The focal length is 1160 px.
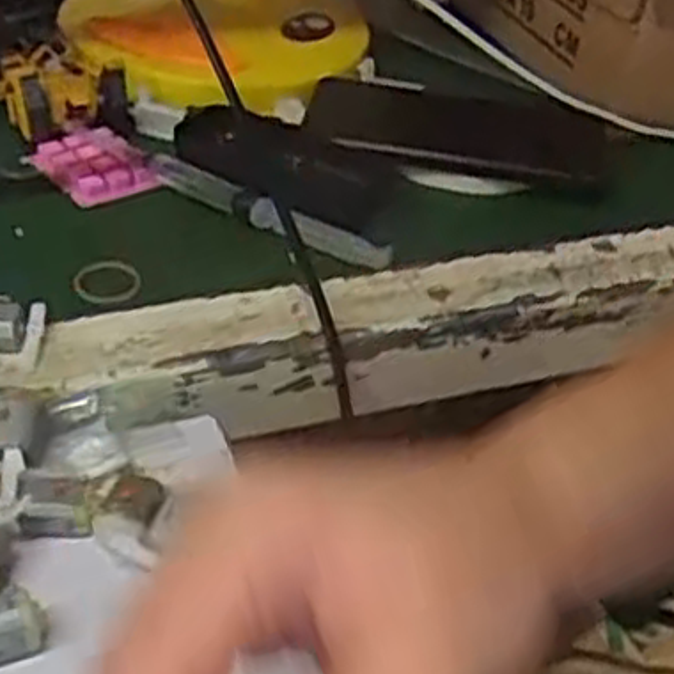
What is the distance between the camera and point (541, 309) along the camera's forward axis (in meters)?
0.53

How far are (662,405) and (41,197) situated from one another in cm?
35.5

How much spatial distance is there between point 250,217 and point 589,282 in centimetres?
16.6

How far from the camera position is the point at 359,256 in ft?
1.80

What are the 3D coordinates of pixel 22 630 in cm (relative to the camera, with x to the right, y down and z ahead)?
(-9.9, 9.2, 36.3)

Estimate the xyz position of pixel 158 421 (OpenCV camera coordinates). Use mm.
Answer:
(-71, 34, 462)

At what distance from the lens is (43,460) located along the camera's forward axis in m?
0.43

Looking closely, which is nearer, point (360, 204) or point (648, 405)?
point (648, 405)

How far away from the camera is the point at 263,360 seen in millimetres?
484

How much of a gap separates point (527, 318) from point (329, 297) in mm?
91

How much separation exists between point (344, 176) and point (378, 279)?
9.7cm

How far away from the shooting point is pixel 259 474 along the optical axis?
26.6 cm

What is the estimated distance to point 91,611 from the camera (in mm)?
385

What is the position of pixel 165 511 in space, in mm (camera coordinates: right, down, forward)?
(-60, 61, 402)

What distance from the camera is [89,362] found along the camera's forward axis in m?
0.46

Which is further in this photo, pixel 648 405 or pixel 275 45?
pixel 275 45

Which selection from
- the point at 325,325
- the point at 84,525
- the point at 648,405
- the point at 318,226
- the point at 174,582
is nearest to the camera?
the point at 174,582

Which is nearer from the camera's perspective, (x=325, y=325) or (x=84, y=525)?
(x=84, y=525)

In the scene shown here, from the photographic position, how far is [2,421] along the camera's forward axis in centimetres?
42.6

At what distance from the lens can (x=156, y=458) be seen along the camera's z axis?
0.44 metres

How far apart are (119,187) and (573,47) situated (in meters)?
0.29

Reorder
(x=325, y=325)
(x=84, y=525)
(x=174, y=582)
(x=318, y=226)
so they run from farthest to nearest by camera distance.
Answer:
(x=318, y=226) > (x=325, y=325) > (x=84, y=525) > (x=174, y=582)

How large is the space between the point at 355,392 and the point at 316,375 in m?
0.02
